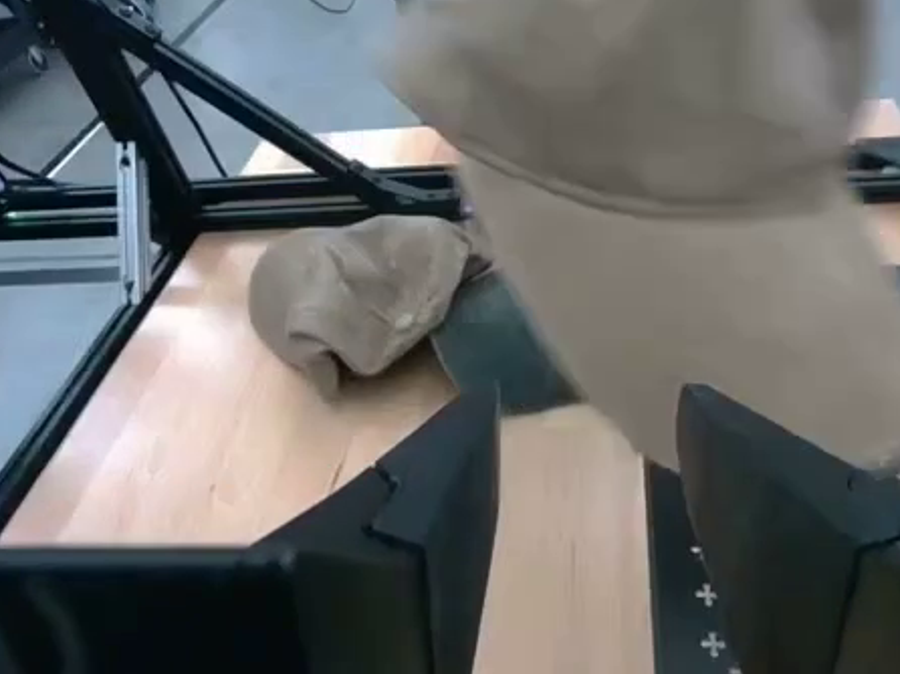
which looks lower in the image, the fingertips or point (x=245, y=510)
Point (x=245, y=510) is lower in the image.
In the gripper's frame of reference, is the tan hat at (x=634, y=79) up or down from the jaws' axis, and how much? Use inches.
Go 2.1 inches up.
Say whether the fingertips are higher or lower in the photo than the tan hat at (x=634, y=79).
In the photo, the fingertips appear lower than the tan hat at (x=634, y=79).
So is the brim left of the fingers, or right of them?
The brim? right.
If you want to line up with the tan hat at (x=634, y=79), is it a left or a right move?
Right for the tan hat at (x=634, y=79).
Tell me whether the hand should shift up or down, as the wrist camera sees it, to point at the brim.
Up.
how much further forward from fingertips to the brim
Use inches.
About 1.2 inches.
